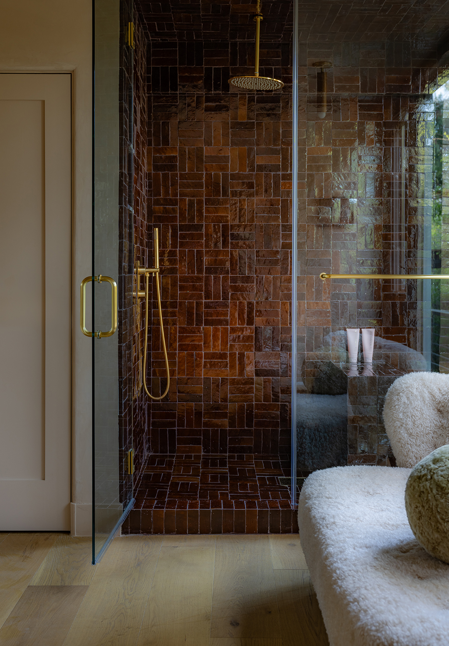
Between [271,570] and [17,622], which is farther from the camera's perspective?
[271,570]

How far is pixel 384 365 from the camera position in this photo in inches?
89.2

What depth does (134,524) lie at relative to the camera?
2.48 metres

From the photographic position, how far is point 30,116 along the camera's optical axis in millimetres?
2465

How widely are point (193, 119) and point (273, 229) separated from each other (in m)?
0.89

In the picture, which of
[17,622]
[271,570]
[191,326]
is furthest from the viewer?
[191,326]

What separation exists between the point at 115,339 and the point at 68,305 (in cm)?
47

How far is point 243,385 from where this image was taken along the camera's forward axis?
3420mm

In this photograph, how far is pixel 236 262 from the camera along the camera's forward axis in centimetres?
337

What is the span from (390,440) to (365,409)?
0.22m

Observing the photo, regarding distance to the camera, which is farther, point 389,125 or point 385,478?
point 389,125

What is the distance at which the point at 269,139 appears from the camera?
3.32 m

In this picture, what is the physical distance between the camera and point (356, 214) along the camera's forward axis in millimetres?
2262

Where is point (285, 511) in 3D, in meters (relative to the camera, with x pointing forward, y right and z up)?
(2.50, 0.30, -0.93)

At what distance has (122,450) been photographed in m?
2.36

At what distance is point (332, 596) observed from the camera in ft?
4.17

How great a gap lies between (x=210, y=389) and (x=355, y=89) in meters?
2.00

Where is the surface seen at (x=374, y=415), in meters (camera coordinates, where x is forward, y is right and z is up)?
(2.25, 0.66, -0.41)

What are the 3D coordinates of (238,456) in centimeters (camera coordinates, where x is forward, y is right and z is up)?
(338, 9, -89)

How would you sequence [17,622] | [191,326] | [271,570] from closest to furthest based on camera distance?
[17,622] → [271,570] → [191,326]

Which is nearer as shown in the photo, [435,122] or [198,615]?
[198,615]

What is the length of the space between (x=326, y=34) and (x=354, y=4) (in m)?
0.16

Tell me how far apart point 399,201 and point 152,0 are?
177cm
